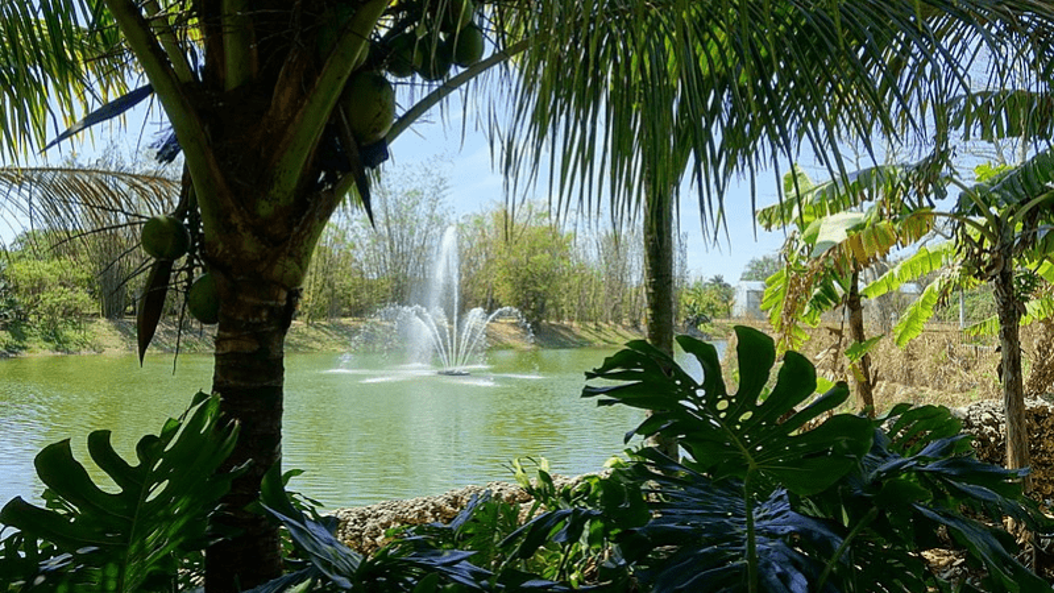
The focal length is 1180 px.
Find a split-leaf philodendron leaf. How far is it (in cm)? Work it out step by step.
Pixel: (741, 411)
Opposite edges: (596, 369), (864, 451)
Span in pixels = sqrt((864 - 596)**2 + (451 - 369)**2) = 280 px
Real span ~ 80.6 cm
Depth = focal length * real span / span in pixels = 1180 * 80.6 / 280 = 339.7 cm
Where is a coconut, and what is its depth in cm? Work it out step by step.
Pixel: (369, 106)
Opposite edges: (366, 71), (372, 142)
Span in pixels = sqrt((372 - 366)**2 + (142 - 71)**2) = 71 px
Real span ~ 24.2 cm
Depth = focal length * real span / span in pixels = 1180 * 24.2 / 71 = 402.2 cm
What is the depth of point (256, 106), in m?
3.957
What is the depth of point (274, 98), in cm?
390.3
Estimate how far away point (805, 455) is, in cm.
339.5
